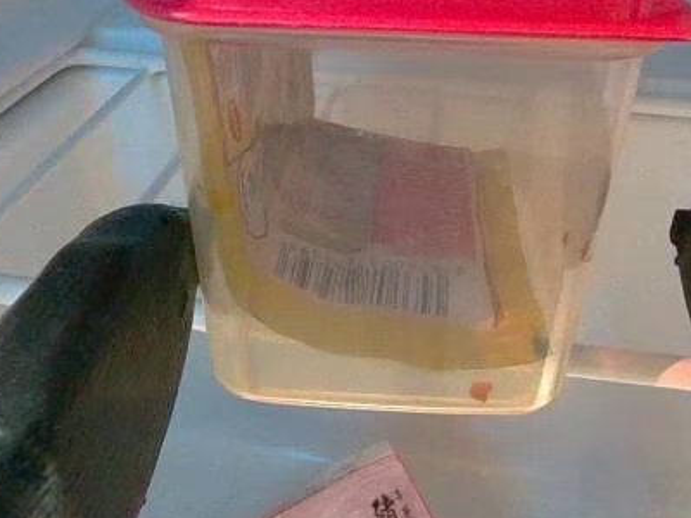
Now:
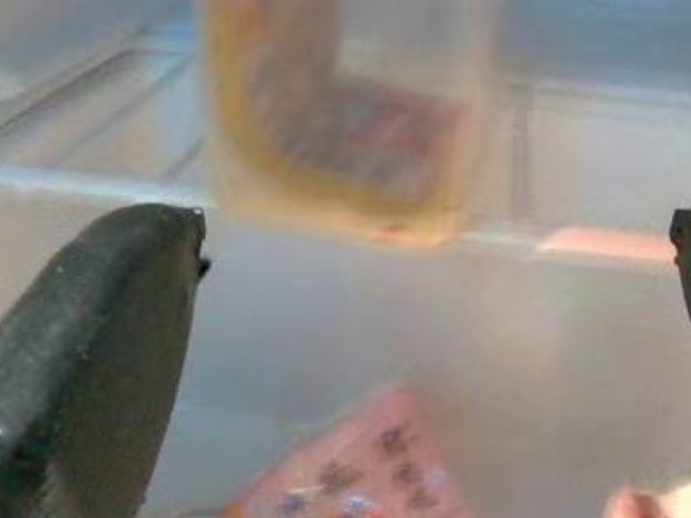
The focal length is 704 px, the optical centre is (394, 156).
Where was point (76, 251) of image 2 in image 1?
on the gripper
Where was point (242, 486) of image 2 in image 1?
out of view
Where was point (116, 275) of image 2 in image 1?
on the gripper
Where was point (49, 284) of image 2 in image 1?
on the gripper
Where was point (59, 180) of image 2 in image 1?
out of view
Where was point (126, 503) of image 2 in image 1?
on the gripper
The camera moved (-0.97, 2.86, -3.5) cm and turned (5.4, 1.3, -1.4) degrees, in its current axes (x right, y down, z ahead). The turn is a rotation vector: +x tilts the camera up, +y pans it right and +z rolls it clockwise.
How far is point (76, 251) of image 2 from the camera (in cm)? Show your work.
Match in image 1: it moves with the camera, so can't triangulate
Depth by eye ≈ 7.5 cm
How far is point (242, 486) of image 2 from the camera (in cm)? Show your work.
Match in image 1: out of view, so can't triangulate
Depth by eye ≈ 24.8 cm
